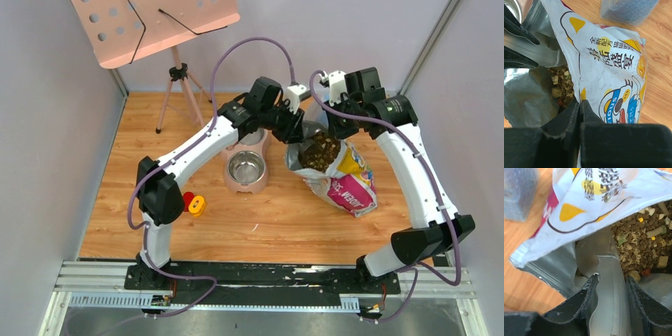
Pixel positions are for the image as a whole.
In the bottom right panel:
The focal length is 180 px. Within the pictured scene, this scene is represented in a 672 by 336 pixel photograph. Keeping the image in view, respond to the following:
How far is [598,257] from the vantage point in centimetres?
17.5

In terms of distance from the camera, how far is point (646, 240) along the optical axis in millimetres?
285

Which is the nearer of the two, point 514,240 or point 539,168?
point 514,240

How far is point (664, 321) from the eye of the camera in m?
0.06

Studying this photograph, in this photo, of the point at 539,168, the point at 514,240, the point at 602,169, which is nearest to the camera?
the point at 602,169

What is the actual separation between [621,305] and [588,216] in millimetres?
66

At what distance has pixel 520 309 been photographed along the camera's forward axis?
1.131 feet

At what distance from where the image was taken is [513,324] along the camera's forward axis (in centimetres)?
3.5

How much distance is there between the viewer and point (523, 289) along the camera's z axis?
0.35 meters

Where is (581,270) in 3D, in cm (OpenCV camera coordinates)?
(-0.6, 1.9, 18.7)

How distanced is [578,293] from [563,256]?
0.05m

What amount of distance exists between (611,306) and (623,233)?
7.51 inches

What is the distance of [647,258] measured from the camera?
11.26 inches

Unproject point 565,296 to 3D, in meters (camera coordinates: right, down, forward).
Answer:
(-0.016, 0.033, 0.136)

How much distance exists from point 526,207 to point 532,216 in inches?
1.20

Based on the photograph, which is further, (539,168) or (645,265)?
(539,168)

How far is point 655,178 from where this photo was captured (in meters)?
0.14
